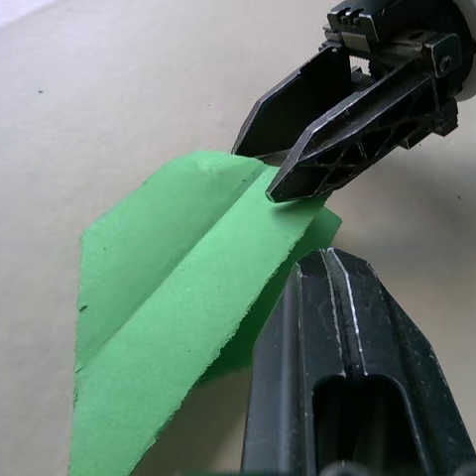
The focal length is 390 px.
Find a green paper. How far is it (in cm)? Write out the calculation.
Pixel: (194, 253)
Opposite edges: (72, 435), (259, 162)
Apparent span = √((259 - 72)² + (435 - 162)²) = 331 px
Actual span ≈ 12.0 cm
Distance = focal length · actual span / apparent span = 390 · 12.0 / 331 = 14.1 cm
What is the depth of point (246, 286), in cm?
12.6
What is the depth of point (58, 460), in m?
0.109
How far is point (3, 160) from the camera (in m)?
0.167
